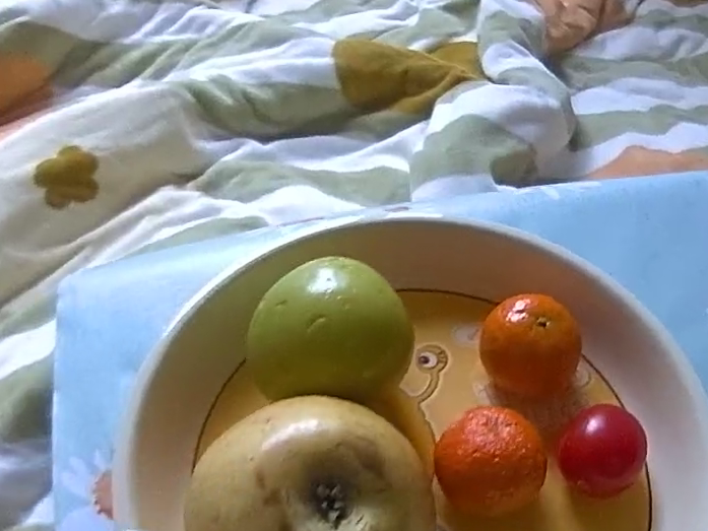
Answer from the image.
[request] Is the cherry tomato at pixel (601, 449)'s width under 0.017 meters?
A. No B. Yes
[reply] A
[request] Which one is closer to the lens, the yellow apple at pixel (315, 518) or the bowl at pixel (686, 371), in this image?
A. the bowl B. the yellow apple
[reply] B
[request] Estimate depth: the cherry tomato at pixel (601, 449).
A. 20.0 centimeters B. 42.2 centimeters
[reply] A
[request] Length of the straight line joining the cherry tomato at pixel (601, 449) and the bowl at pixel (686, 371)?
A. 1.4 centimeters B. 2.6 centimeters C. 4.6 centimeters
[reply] C
